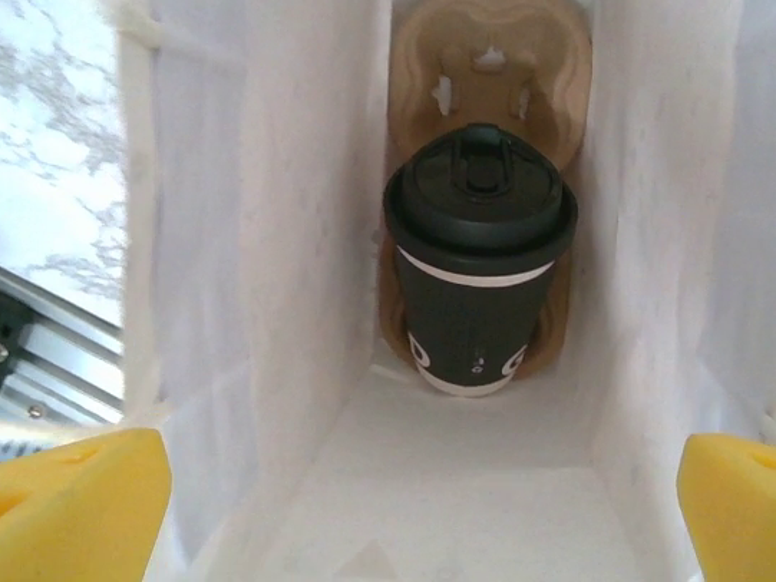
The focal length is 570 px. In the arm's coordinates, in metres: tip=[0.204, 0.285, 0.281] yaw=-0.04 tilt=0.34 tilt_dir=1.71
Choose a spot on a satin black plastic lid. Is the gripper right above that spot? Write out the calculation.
Satin black plastic lid: at (478, 202)
Going straight down, the gripper lands at: (447, 294)
Error right in the picture ~ 0.012 m
Error up in the picture ~ 0.040 m
Picture right, in the arm's axes = (cos(yaw), sin(yaw)) = (cos(-0.04), sin(-0.04)) = (0.999, -0.040)
Picture up, in the arm's axes = (-sin(yaw), cos(yaw)) = (0.040, 0.999)
Move = error right * picture right + error up * picture up = 0.012 * (0.999, -0.040) + 0.040 * (0.040, 0.999) = (0.014, 0.039) m
Goal = tip + move = (0.204, 0.285) + (0.014, 0.039) = (0.218, 0.324) m
Length of the move = sqrt(0.014**2 + 0.039**2) = 0.041 m
Lined up (within 0.02 m)? 0.041 >= 0.02, so no
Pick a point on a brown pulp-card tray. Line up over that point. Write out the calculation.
Brown pulp-card tray: at (492, 52)
Going straight down, the gripper lands at: (447, 294)
Error right in the picture ~ 0.022 m
Error up in the picture ~ 0.123 m
Picture right, in the arm's axes = (cos(yaw), sin(yaw)) = (cos(-0.04), sin(-0.04)) = (0.999, -0.040)
Picture up, in the arm's axes = (-sin(yaw), cos(yaw)) = (0.040, 0.999)
Move = error right * picture right + error up * picture up = 0.022 * (0.999, -0.040) + 0.123 * (0.040, 0.999) = (0.027, 0.122) m
Goal = tip + move = (0.204, 0.285) + (0.027, 0.122) = (0.231, 0.407) m
Length of the move = sqrt(0.027**2 + 0.122**2) = 0.125 m
Lined up before the move (within 0.02 m)? 0.125 >= 0.02, so no
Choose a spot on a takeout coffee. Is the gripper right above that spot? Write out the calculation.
Takeout coffee: at (471, 310)
Going straight down, the gripper lands at: (447, 294)
Error right in the picture ~ 0.010 m
Error up in the picture ~ -0.008 m
Picture right, in the arm's axes = (cos(yaw), sin(yaw)) = (cos(-0.04), sin(-0.04)) = (0.999, -0.040)
Picture up, in the arm's axes = (-sin(yaw), cos(yaw)) = (0.040, 0.999)
Move = error right * picture right + error up * picture up = 0.010 * (0.999, -0.040) + (-0.008) * (0.040, 0.999) = (0.010, -0.008) m
Goal = tip + move = (0.204, 0.285) + (0.010, -0.008) = (0.214, 0.277) m
Length of the move = sqrt(0.010**2 + (-0.008)**2) = 0.013 m
Lined up (within 0.02 m)? 0.013 < 0.02, so yes
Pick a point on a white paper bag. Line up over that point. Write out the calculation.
White paper bag: at (248, 181)
Going straight down, the gripper lands at: (447, 294)
Error right in the picture ~ -0.052 m
Error up in the picture ~ 0.047 m
Picture right, in the arm's axes = (cos(yaw), sin(yaw)) = (cos(-0.04), sin(-0.04)) = (0.999, -0.040)
Picture up, in the arm's axes = (-sin(yaw), cos(yaw)) = (0.040, 0.999)
Move = error right * picture right + error up * picture up = -0.052 * (0.999, -0.040) + 0.047 * (0.040, 0.999) = (-0.050, 0.049) m
Goal = tip + move = (0.204, 0.285) + (-0.050, 0.049) = (0.154, 0.334) m
Length of the move = sqrt((-0.050)**2 + 0.049**2) = 0.070 m
Lined up before the move (within 0.02 m)? 0.070 >= 0.02, so no
